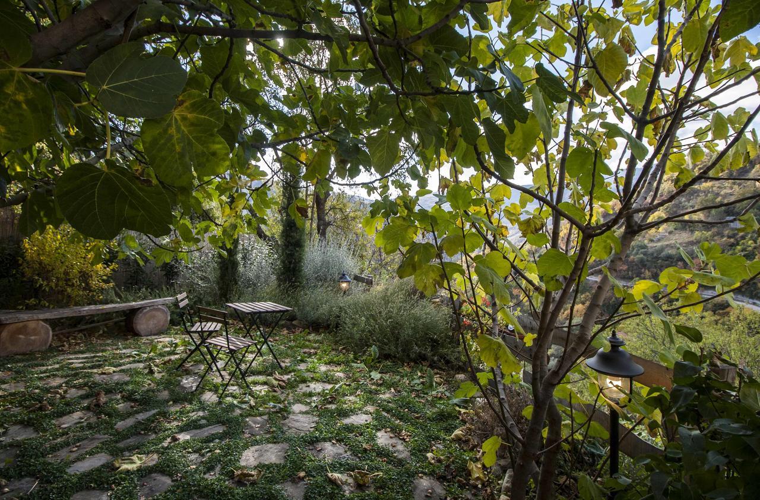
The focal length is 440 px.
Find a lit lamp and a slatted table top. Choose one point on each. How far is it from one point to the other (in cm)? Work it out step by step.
Lit lamp: pixel (615, 386), depth ≈ 169.7 cm
Slatted table top: pixel (258, 307), depth ≈ 426.9 cm
Offset across the image ≈ 208.3 cm
Depth offset = 426.9 - 169.7 = 257.2 cm
Straight-line distance = √(offset across the image² + depth offset²) = √(208.3² + 257.2²) = 331.0 cm
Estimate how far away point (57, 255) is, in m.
4.728
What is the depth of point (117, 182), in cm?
103.3
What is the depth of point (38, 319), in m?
4.224
